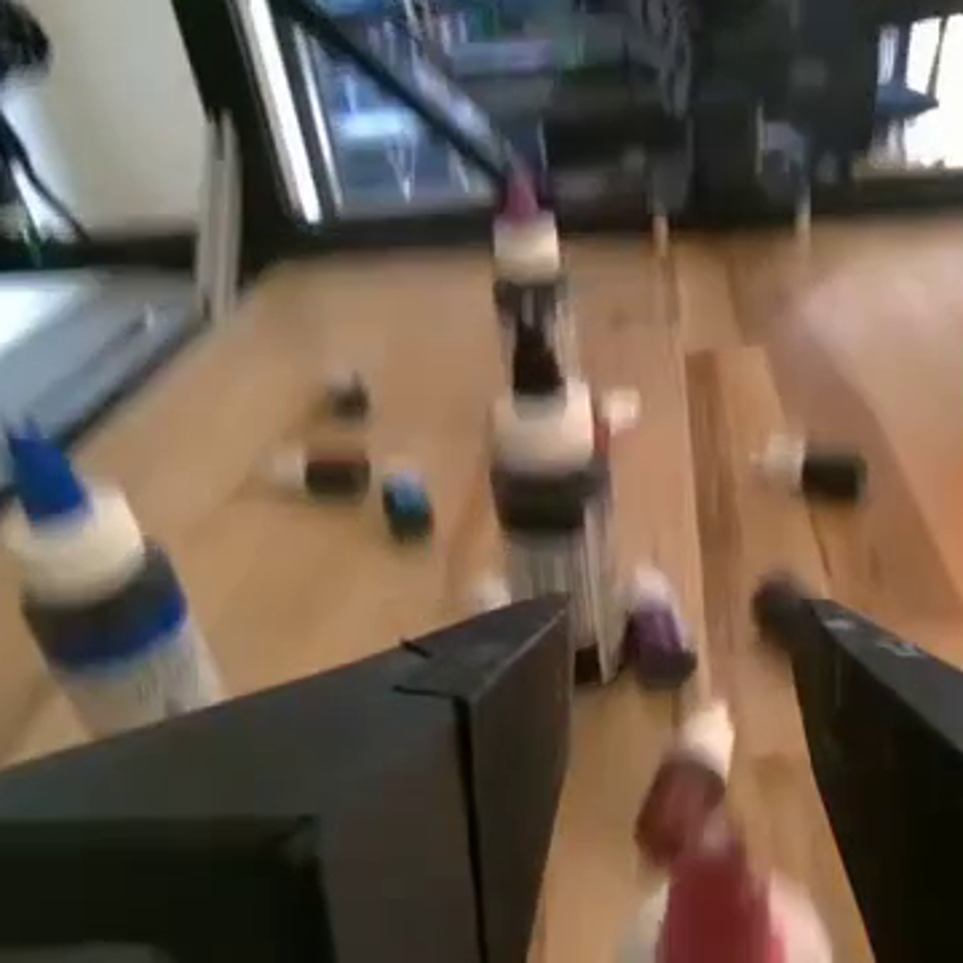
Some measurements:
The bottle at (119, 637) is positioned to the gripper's left.
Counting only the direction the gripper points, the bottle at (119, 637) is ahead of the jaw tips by 8.3 centimetres.
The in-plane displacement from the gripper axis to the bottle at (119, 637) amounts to 12.8 centimetres to the left and 5.0 centimetres down.
